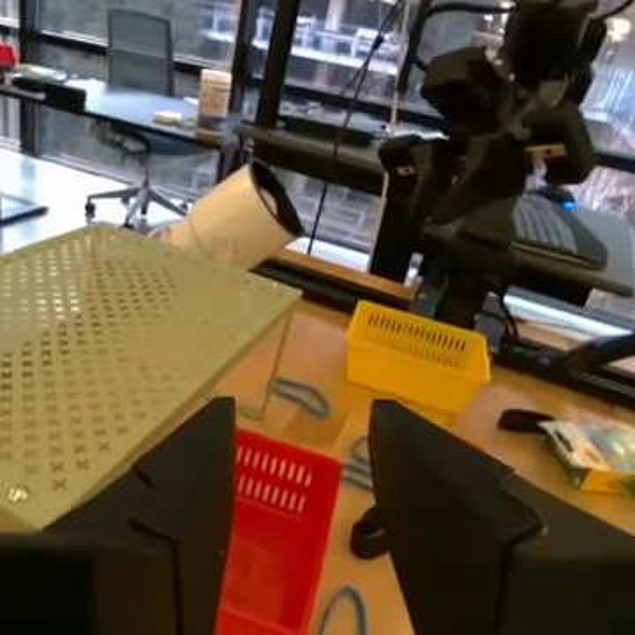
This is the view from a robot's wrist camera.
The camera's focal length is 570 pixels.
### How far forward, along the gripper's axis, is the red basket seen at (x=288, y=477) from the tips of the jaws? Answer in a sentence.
Projected onto the approach axis, the distance from the fingertips to the red basket seen at (x=288, y=477) comes to 0.275 metres.

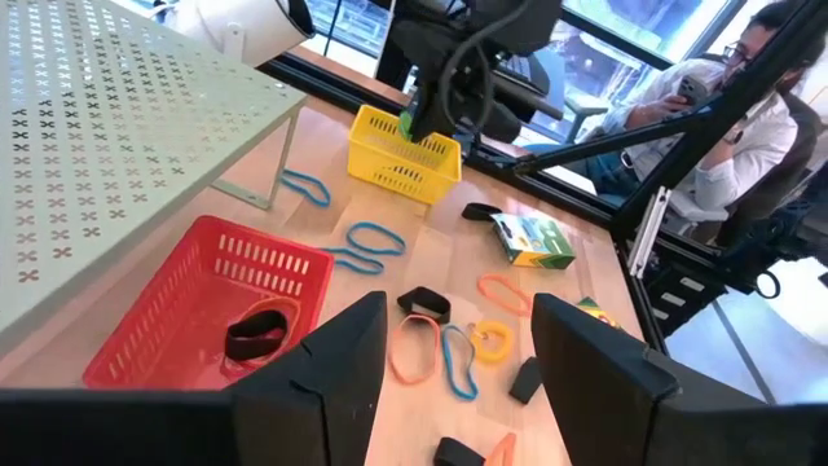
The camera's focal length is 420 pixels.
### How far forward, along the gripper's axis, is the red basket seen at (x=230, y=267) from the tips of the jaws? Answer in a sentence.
Projected onto the approach axis, the distance from the fingertips to the red basket seen at (x=230, y=267) comes to 0.232 metres.

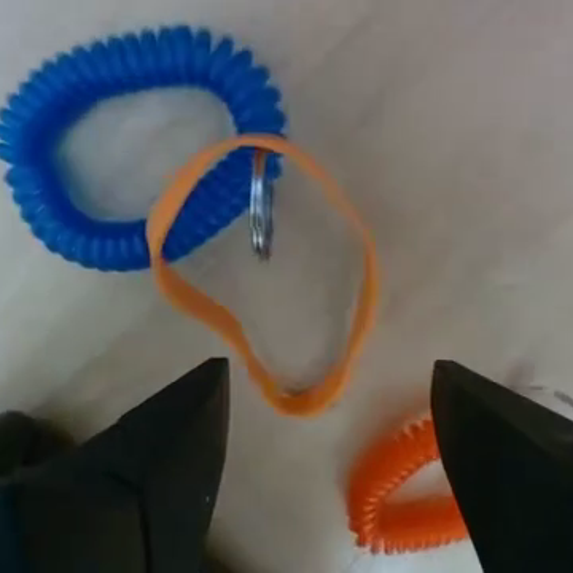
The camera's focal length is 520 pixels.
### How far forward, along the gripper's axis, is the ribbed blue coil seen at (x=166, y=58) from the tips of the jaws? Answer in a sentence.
Projected onto the approach axis, the distance from the fingertips to the ribbed blue coil seen at (x=166, y=58) comes to 0.017 metres.

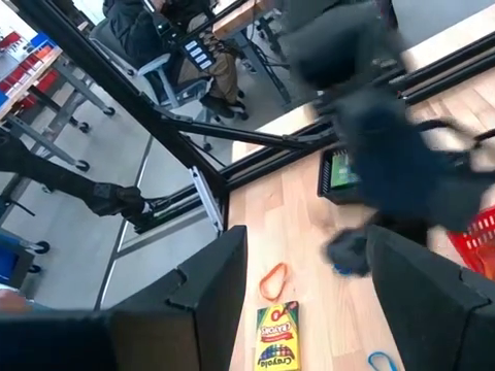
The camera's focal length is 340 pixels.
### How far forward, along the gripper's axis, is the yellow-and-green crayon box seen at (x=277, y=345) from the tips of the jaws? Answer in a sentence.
Projected onto the approach axis, the distance from the fingertips to the yellow-and-green crayon box seen at (x=277, y=345) comes to 0.274 metres.

